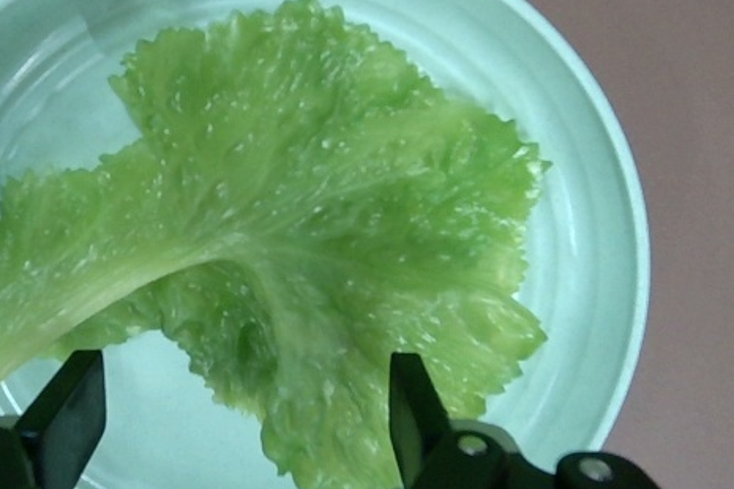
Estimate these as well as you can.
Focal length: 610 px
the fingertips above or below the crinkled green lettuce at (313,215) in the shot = below
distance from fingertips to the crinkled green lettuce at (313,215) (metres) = 0.05
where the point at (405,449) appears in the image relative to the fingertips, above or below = below
